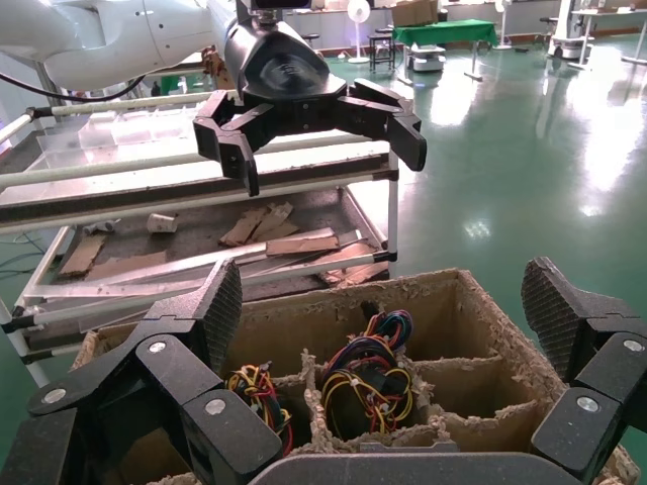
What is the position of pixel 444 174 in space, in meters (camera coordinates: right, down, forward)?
(0.884, -0.498, 3.176)

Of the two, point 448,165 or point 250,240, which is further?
point 448,165

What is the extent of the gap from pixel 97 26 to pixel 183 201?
2.058ft

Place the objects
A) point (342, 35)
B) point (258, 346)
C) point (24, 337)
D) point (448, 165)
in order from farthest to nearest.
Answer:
1. point (342, 35)
2. point (448, 165)
3. point (24, 337)
4. point (258, 346)

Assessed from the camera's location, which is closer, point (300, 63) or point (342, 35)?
point (300, 63)

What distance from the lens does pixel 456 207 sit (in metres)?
2.755

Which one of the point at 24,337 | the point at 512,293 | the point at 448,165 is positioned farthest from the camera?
the point at 448,165

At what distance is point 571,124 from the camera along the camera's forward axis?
3.871 m

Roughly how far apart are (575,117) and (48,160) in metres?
4.291

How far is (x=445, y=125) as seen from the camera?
4090 millimetres

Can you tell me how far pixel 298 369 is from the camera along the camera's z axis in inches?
19.49

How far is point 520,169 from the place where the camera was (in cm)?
316.4

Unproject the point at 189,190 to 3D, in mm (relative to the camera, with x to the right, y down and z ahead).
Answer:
(-339, -132, 1147)

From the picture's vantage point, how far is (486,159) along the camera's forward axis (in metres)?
3.353

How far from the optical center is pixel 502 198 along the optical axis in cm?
281.0

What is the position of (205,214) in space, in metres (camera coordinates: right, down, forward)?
(-0.488, -0.115, 1.874)

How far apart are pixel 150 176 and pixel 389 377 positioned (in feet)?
3.249

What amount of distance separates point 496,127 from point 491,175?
1.078 m

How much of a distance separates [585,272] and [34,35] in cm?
232.1

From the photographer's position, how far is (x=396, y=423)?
0.390 metres

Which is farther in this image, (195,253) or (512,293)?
(512,293)

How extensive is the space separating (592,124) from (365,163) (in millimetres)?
3600

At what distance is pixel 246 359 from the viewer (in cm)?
48.2
